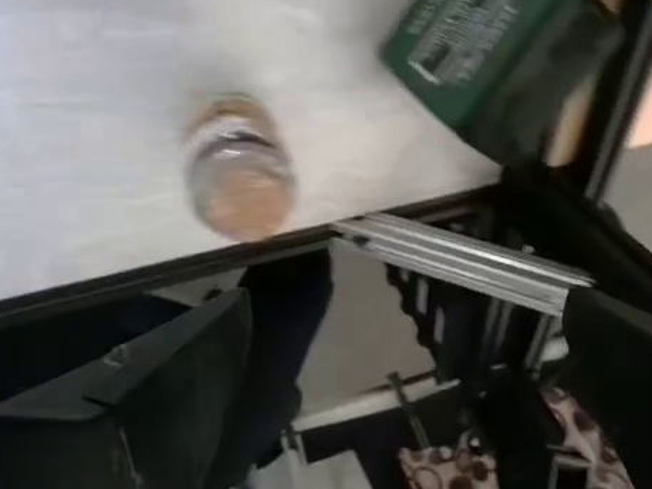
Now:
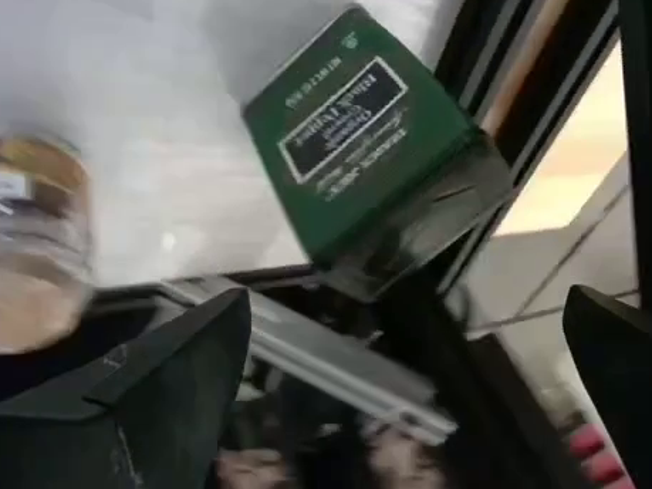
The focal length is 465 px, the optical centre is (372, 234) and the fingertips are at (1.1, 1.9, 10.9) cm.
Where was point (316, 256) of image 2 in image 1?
[457, 126]
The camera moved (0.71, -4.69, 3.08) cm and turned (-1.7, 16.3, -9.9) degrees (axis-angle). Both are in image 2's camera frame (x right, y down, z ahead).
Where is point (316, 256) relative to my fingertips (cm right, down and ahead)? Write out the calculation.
Match in image 1: (457, 126)
Lens distortion: small
Corrected for the turn = (457, 126) rotated by (1.7, -16.3, 9.9) degrees = (343, 118)
Shift in y = 118 - 256 = -138 px
Pixels from centre = 118 - 234 = -116 px
Depth = (focal length * move down - pixels from centre * move ahead) / shift = (465 * (-4.69) - (-116) * 3.08) / (-138) = (-2180.85 - (-357.28)) / (-138) = -1823.57 / (-138) = 13.2 cm
Right of the camera = (x - centre x) * depth / focal length = (316 - 372) * 13.2 / 465 = -1.6 cm
Down from the camera = (y - centre y) * depth / focal length = (256 - 234) * 13.2 / 465 = 0.6 cm
From the fingertips = (right, down, depth) - fingertips = (-1.6, 0.6, 13.2) - (1.1, 1.9, 10.9) = (-2.7, -1.3, 2.3) cm
Would closing now pinch that exact spot? no
